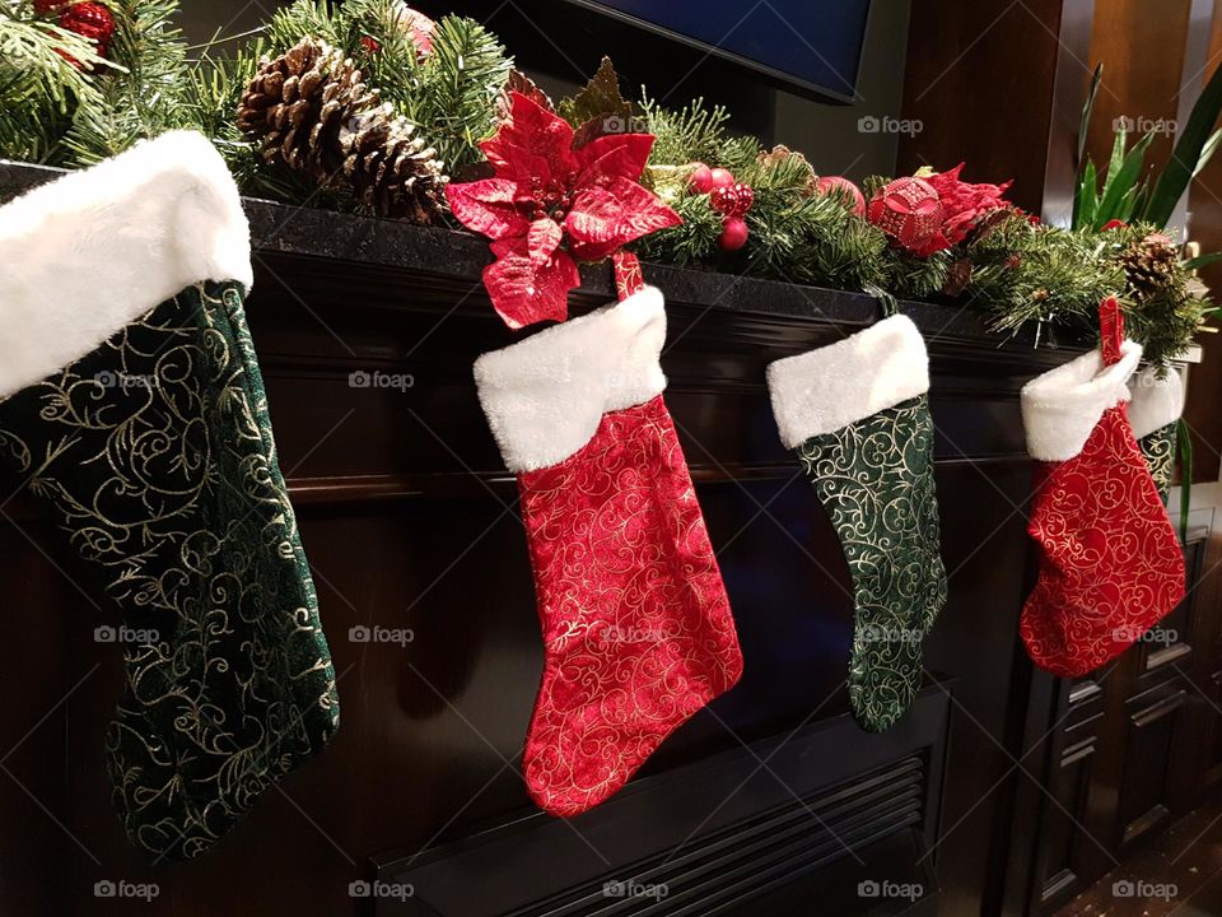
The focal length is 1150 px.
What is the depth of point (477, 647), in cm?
115.0
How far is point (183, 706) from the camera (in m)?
0.858
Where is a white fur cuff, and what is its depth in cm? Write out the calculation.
Pixel: (572, 381)
Opposite edges: (493, 434), (663, 317)
Span in pixels = √((663 − 493)² + (434 − 317)²) = 206 px
Physical span ≈ 18.8 cm
Depth = focal length × physical span / span in pixels = 1150 × 18.8 / 206 = 105.0 cm
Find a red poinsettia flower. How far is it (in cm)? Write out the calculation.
Pixel: (553, 209)
Opposite edges: (491, 298), (609, 135)
Span in pixels = √((609 − 491)² + (298 − 135)²) = 201 px
Physical span ≈ 17.1 cm
Depth = focal length × physical span / span in pixels = 1150 × 17.1 / 201 = 97.8 cm
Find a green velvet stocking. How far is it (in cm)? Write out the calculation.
Pixel: (884, 548)
Opposite edges: (878, 413), (891, 724)
Span in pixels = √((891 − 878)² + (724 − 413)²) = 311 px
Physical span ≈ 35.7 cm
Depth = focal length × physical span / span in pixels = 1150 × 35.7 / 311 = 132.0 cm
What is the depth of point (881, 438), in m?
1.311
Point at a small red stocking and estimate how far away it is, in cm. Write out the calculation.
Pixel: (609, 548)
Opposite edges: (589, 315), (628, 777)
Span in pixels = √((628 − 589)² + (777 − 315)²) = 464 px
Physical span ≈ 44.1 cm
Depth = focal length × physical span / span in pixels = 1150 × 44.1 / 464 = 109.3 cm
